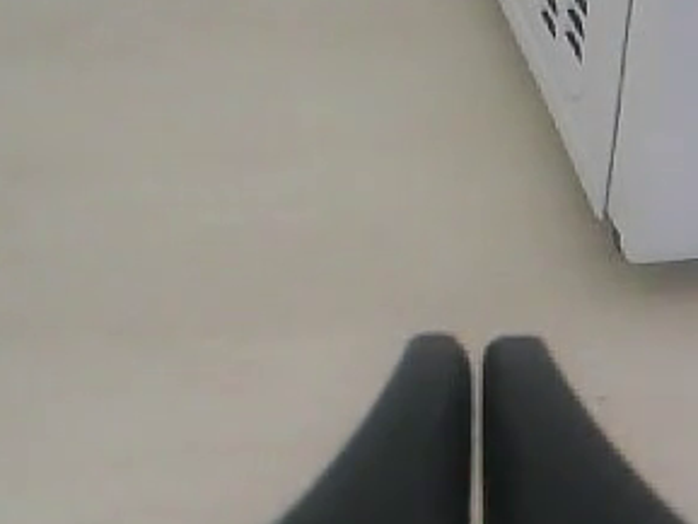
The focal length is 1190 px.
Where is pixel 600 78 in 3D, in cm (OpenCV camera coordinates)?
(9.6, -7.0, 44.4)

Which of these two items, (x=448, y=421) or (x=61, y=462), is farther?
(x=61, y=462)

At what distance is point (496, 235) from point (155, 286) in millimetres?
134

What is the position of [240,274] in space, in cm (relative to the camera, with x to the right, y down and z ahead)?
(-4.1, 0.4, 46.6)

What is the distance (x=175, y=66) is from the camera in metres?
0.61

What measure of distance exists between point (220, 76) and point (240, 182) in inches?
3.96

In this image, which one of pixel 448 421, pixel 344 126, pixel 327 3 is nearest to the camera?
pixel 448 421

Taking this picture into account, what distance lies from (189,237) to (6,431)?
0.372 ft

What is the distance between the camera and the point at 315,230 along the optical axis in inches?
19.22

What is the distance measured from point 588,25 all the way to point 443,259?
108 mm

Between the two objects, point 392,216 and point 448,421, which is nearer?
point 448,421

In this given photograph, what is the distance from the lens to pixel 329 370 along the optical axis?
1.374 ft

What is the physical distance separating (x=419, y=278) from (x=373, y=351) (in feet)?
0.15

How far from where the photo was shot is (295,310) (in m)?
0.45

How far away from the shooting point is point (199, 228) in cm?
49.1

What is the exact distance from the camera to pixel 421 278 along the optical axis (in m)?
0.46

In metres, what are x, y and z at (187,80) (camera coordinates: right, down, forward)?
(-0.079, -0.090, 0.594)

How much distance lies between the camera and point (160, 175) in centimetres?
52.5

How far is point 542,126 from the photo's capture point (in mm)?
549

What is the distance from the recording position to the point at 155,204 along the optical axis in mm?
506

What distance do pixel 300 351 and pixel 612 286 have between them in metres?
0.12

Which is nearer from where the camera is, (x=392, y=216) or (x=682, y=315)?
(x=682, y=315)

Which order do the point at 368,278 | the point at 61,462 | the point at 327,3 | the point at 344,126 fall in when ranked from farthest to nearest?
1. the point at 327,3
2. the point at 344,126
3. the point at 368,278
4. the point at 61,462
